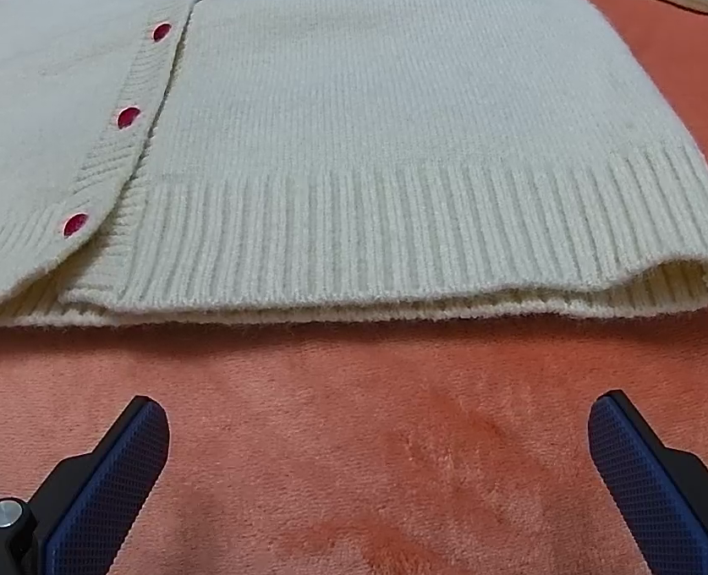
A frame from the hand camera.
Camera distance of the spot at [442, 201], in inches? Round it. 7 in
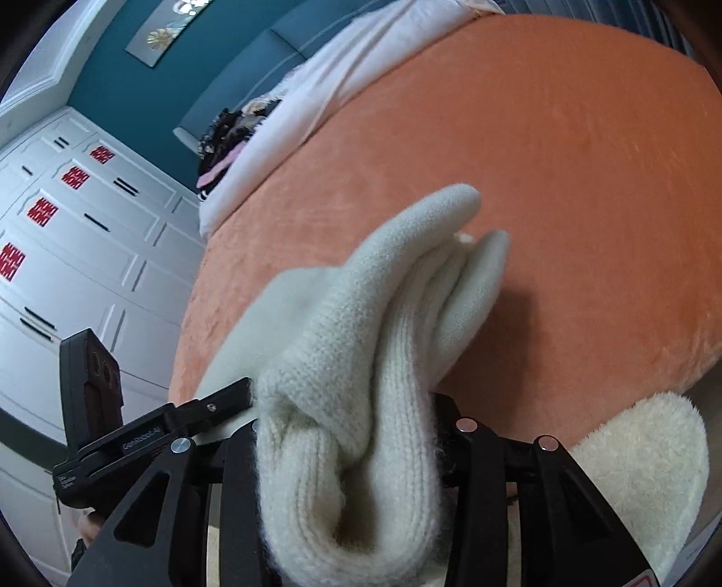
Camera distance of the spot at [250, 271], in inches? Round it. 24 in
